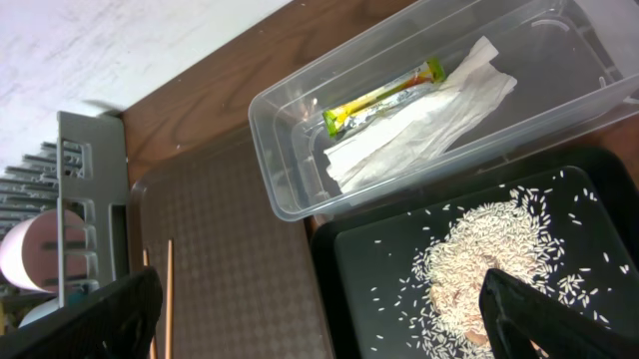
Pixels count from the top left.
1. How far are you from the black tray at (355, 267)? Measure from the fingertips.
[A] 175 mm
[B] 419 mm
[C] 271 mm
[D] 648 mm
C
2. How far back from the lens is the brown tray at (247, 304)?
[A] 400 mm
[B] 209 mm
[C] 109 mm
A
3. Which way should I jog the tool to line it up with the white napkin at (406, 138), left or right?
[A] left
[B] right
B
4. Which horizontal and vertical shift centers the end effector on the brown tray at (247, 304)?
[A] left by 88 mm; down by 237 mm
[B] right by 88 mm; down by 237 mm
[C] right by 88 mm; up by 237 mm
[D] left by 88 mm; up by 237 mm
A
5. What forward advance puts the fingertips level with the white napkin at (406, 138)?
[A] 57 mm
[B] 257 mm
[C] 121 mm
[D] 547 mm
B
